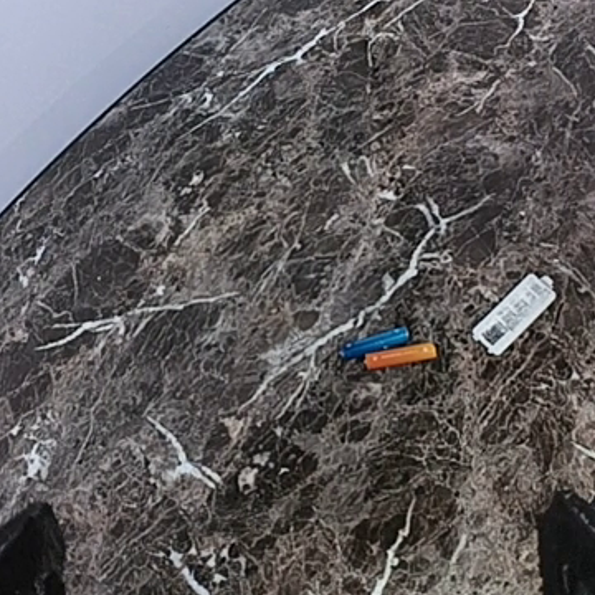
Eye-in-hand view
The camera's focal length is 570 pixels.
[request] What is the depth value of the orange battery? No need to be exact. Write numbers in words.
[reply] Thirty-three centimetres.
[request] Horizontal alignment with the orange battery requires moving which way, left or right?
[reply] Right.
